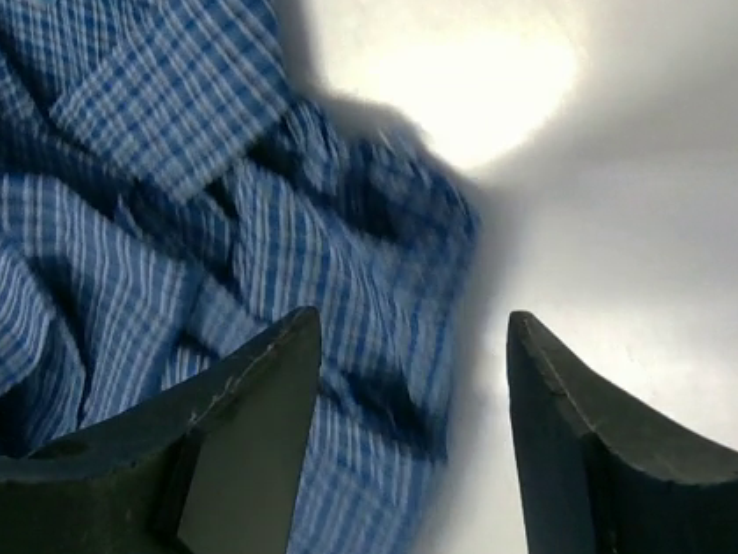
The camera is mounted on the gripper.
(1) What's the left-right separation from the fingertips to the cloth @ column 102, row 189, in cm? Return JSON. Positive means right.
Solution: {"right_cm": -9.8}
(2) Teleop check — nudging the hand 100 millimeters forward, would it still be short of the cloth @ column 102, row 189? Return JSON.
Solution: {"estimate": false}
